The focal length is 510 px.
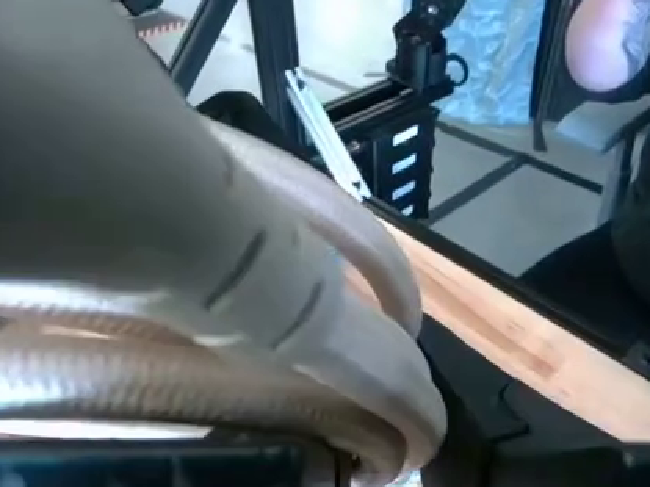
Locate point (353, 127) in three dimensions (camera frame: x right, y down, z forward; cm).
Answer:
(3.5, -14.2, 62.7)

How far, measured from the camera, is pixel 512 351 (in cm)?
37.9

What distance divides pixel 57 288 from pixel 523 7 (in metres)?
2.504

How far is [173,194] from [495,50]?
2543 mm

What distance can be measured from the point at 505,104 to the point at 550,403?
8.525 ft

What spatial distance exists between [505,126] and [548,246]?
933 millimetres

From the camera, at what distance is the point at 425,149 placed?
2.324ft

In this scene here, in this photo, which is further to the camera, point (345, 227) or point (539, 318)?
point (539, 318)

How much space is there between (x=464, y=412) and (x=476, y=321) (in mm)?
359

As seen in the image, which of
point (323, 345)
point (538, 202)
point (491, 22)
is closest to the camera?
point (323, 345)

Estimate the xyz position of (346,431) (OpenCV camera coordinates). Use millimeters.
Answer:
(3, 23, 62)

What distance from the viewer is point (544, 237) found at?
183.7 cm

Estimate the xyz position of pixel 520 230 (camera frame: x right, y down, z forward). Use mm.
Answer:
(731, -46, 1872)

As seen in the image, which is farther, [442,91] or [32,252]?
[442,91]

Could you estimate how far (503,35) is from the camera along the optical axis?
2.243 metres

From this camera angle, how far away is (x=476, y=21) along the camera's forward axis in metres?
2.293

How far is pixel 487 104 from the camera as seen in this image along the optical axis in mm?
2453

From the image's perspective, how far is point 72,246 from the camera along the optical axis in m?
0.045

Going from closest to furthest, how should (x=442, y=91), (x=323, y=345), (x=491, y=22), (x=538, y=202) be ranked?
(x=323, y=345), (x=442, y=91), (x=538, y=202), (x=491, y=22)

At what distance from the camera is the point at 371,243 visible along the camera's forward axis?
0.080 metres

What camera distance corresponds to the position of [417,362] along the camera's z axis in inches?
2.78

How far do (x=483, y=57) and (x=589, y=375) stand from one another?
2.288 m

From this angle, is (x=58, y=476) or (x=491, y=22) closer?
(x=58, y=476)
